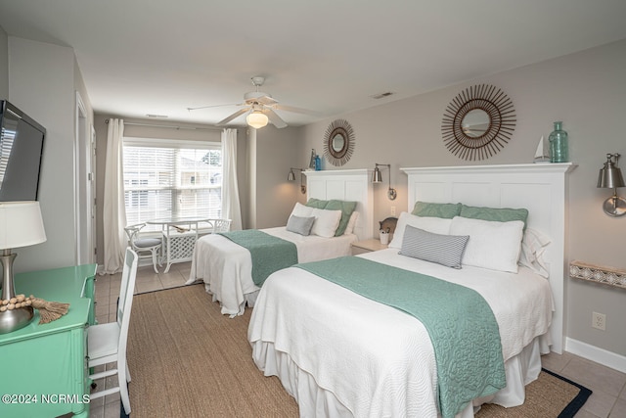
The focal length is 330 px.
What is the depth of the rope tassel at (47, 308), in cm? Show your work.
Opposite edges: (30, 297), (69, 306)
True size ≈ 18.2 cm
Size in the image = √((69 - 30)² + (306 - 297)²) = 40 px
Distance from the camera = focal length · true size / size in the image = 330 · 18.2 / 40 = 150.2 cm
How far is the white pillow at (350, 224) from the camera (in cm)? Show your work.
Opposite edges: (357, 211), (347, 234)
True size ≈ 35.2 cm
Size in the image = √((357 - 347)² + (234 - 211)²) = 25 px
Distance from the camera = focal length · true size / size in the image = 330 · 35.2 / 25 = 464.6 cm
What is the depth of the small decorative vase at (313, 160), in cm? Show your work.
Opposite edges: (314, 149), (311, 169)
True size ≈ 35.2 cm
Size in the image = √((314 - 311)² + (169 - 149)²) = 20 px
Distance from the camera = focal length · true size / size in the image = 330 · 35.2 / 20 = 580.8 cm
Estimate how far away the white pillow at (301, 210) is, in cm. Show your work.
Opposite edges: (291, 212), (312, 216)
True size ≈ 31.5 cm
Size in the image = √((312 - 291)² + (216 - 212)²) = 21 px
Distance from the camera = focal length · true size / size in the image = 330 · 31.5 / 21 = 495.0 cm
